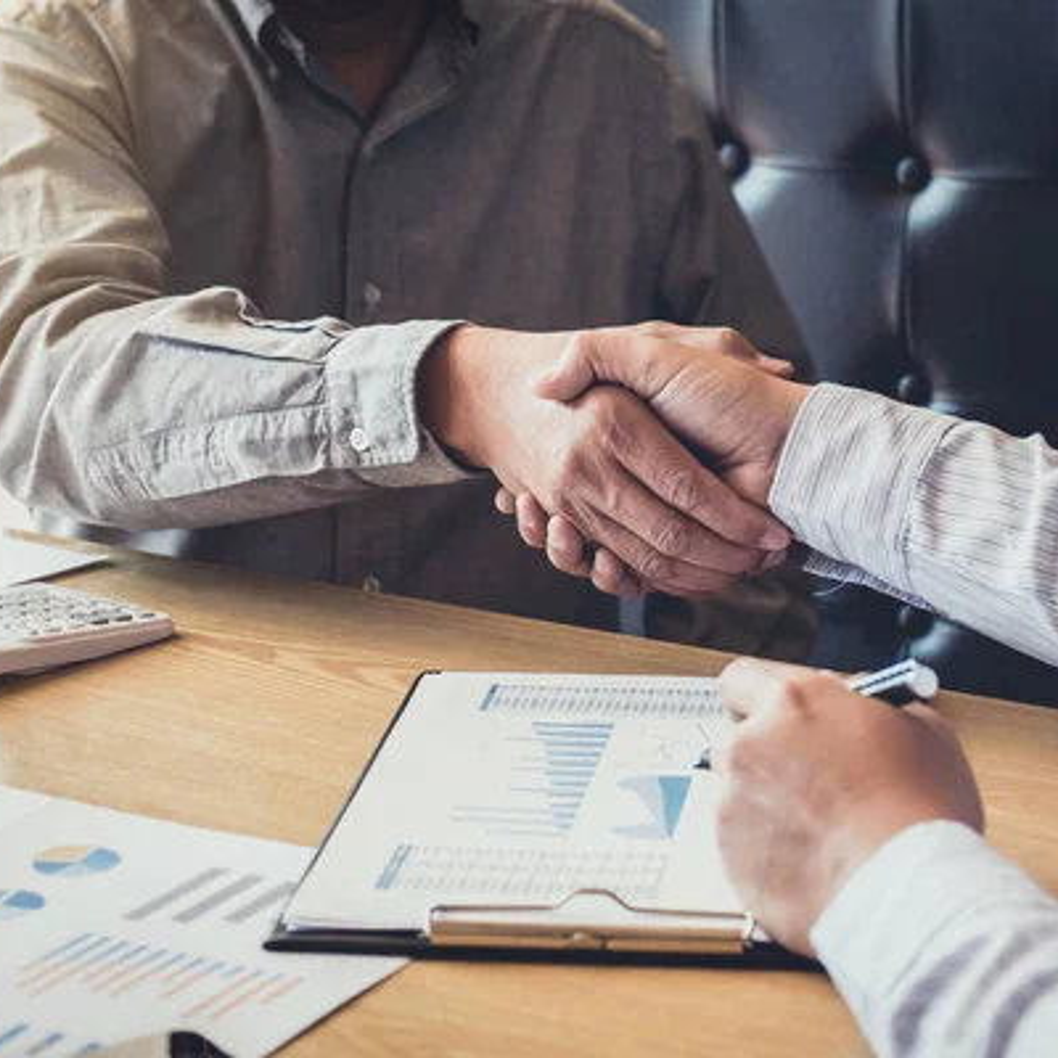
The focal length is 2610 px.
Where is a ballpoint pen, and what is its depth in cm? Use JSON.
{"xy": [884, 689], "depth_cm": 108.2}
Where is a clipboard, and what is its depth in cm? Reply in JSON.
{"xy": [540, 924], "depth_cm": 103.5}
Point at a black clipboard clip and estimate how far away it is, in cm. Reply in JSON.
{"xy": [591, 927], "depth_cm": 103.4}
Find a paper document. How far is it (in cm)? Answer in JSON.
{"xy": [527, 800], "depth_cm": 115.3}
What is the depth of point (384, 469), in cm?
146.5
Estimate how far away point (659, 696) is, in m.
1.28
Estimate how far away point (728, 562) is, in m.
1.47
